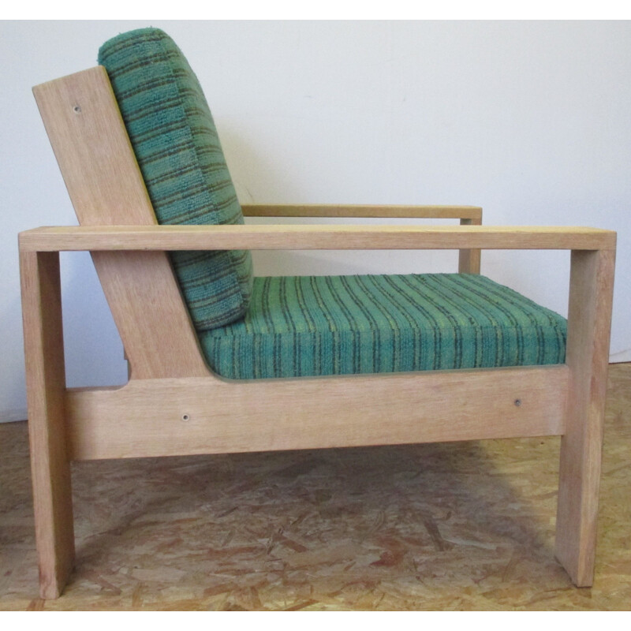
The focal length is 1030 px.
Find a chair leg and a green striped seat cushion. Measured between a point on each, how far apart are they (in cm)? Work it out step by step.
Chair leg: pixel (48, 417), depth ≈ 129.8 cm
Green striped seat cushion: pixel (382, 327), depth ≈ 137.2 cm
Gap across the image ≈ 44.0 cm
Depth gap = 137.2 − 129.8 = 7.4 cm
Straight-line distance = √(gap across the image² + depth gap²) = √(44.0² + 7.4²) = 44.6 cm
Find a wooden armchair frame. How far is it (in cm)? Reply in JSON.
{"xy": [274, 403], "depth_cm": 135.3}
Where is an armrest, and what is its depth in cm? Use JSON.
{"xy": [317, 239], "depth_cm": 127.1}
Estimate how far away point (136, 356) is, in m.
1.334
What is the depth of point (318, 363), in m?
1.360
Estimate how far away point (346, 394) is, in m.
1.362
